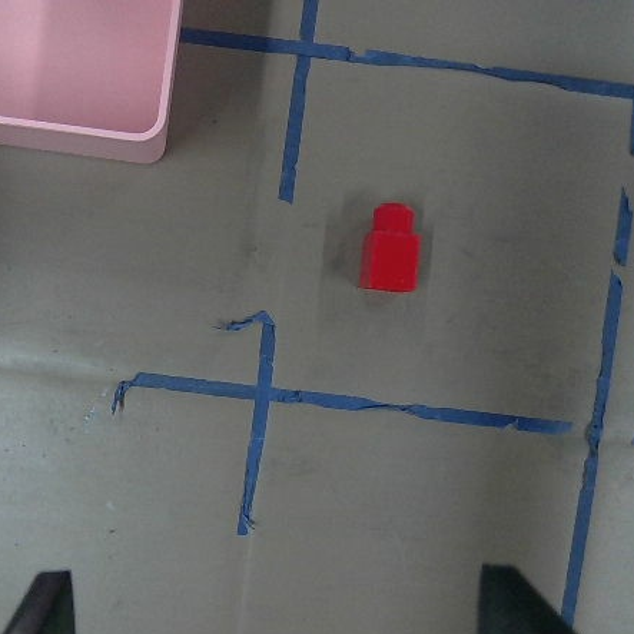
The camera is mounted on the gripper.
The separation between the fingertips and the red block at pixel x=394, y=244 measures 0.315 m.
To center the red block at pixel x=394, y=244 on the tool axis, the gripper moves 0.098 m right and 0.092 m up.
